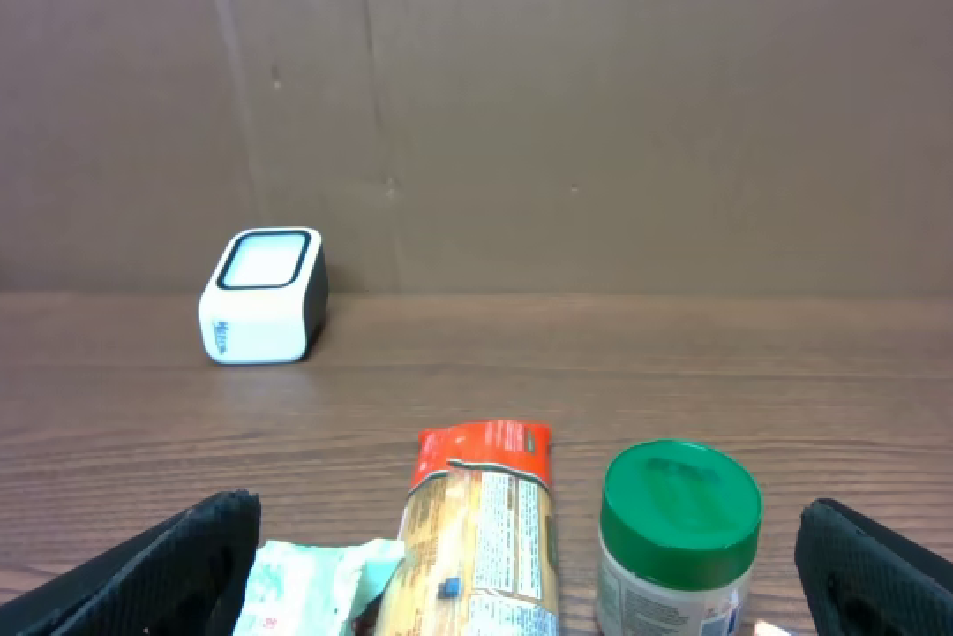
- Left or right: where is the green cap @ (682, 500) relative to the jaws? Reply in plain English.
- For alignment with the green cap @ (682, 500), the direction of travel is right.
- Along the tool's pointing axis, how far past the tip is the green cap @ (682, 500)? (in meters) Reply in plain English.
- Along where the gripper points, the separation between its tips and the green cap @ (682, 500) is 0.111 m.
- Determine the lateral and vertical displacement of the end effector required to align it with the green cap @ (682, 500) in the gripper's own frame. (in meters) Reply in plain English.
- In the end effector's frame, pointing the fingers straight at the green cap @ (682, 500) calls for a shift of 0.063 m to the right and 0.095 m down.
